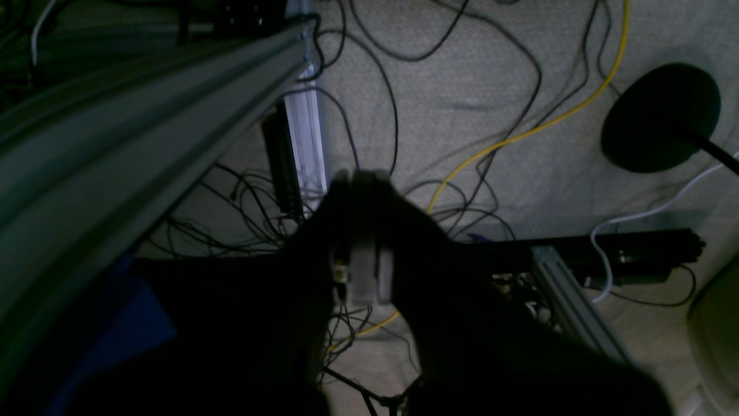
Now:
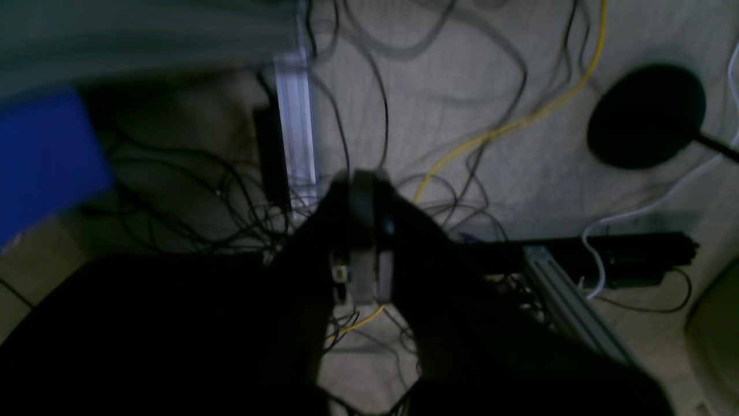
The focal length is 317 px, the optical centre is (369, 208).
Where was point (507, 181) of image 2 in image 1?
[518, 184]
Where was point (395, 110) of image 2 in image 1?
[405, 118]
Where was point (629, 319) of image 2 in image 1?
[633, 309]
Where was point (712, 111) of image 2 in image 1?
[725, 112]
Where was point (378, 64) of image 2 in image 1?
[387, 71]
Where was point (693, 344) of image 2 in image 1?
[694, 332]
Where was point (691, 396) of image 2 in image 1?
[689, 378]
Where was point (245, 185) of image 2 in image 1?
[257, 194]
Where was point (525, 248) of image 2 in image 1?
[534, 248]
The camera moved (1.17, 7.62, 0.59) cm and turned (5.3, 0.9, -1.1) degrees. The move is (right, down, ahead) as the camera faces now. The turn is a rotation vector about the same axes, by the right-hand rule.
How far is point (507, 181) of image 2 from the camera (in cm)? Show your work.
Same point in image 1: (518, 184)
Lens distortion: small
With the camera's turn undone = (518, 184) rotated by (-5.3, -0.9, 1.1) degrees = (512, 216)
Shift in y = 216 - 181 = 35 px
Pixels from centre = 216 - 208 = 8 px
Depth = (focal length * move down - pixels from centre * move ahead) / shift = (317 * 7.62 - 8 * 0.59) / 35 = (2415.54 - 4.72) / 35 = 2410.82 / 35 = 68.9 cm
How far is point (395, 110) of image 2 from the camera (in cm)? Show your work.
Same point in image 1: (405, 118)
Lens distortion: small
With the camera's turn undone = (405, 118) rotated by (-5.3, -0.9, 1.1) degrees = (401, 150)
Shift in y = 150 - 110 = 40 px
Pixels from centre = 150 - 208 = -58 px
Depth = (focal length * move down - pixels from centre * move ahead) / shift = (317 * 7.62 - (-58) * 0.59) / 40 = (2415.54 - (-34.22)) / 40 = 2449.76 / 40 = 61.2 cm
